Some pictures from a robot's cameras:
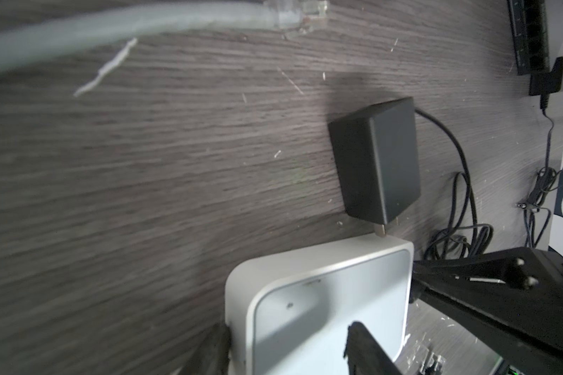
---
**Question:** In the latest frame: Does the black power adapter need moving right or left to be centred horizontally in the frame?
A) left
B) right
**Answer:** A)

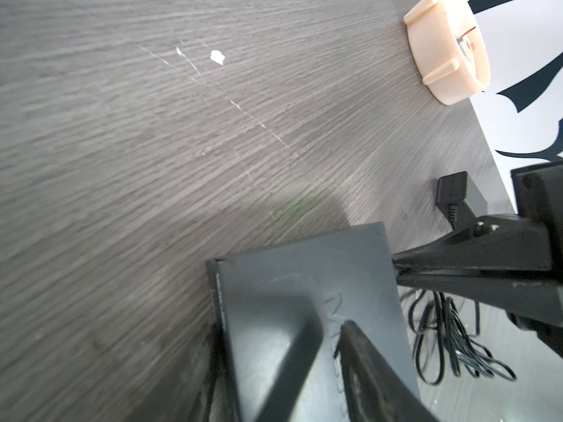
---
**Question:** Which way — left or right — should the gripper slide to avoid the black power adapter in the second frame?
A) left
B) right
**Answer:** A)

